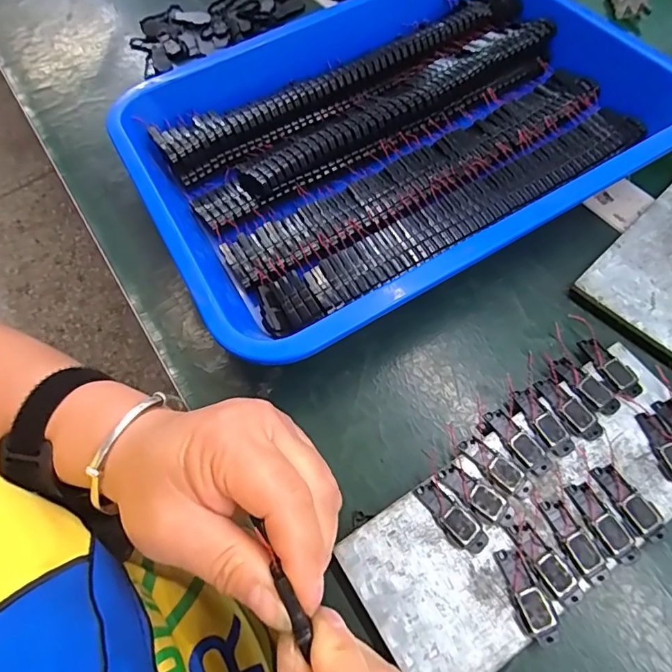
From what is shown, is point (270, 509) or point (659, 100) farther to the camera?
point (659, 100)

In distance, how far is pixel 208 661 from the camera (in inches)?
10.27

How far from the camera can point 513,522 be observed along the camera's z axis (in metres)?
0.238

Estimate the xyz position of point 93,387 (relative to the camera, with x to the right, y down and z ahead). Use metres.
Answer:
(-0.125, 0.026, 0.251)

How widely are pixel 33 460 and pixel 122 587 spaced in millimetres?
75

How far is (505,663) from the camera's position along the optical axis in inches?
8.56

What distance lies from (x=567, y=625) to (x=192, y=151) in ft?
1.176

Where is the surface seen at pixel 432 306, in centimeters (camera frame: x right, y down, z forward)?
(6.2, -1.9, 30.2)

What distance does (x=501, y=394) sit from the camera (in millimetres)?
277

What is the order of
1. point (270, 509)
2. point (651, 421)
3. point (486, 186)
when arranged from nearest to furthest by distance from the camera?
point (270, 509) → point (651, 421) → point (486, 186)

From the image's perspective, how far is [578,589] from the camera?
225 mm

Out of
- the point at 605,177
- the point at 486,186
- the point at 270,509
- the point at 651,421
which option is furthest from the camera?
the point at 486,186

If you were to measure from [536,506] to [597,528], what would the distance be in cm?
2.8

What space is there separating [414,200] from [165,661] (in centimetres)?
29.0

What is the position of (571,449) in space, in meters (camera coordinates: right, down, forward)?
(0.122, 0.058, 0.251)

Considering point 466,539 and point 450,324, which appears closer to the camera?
point 466,539

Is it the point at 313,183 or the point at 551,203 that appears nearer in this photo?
the point at 551,203

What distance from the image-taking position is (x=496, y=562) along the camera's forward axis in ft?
0.764

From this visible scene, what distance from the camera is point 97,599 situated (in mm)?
213

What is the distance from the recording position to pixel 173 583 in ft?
0.909

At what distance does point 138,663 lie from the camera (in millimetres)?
215

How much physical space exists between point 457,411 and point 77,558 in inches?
7.83

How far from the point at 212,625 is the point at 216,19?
1.659ft
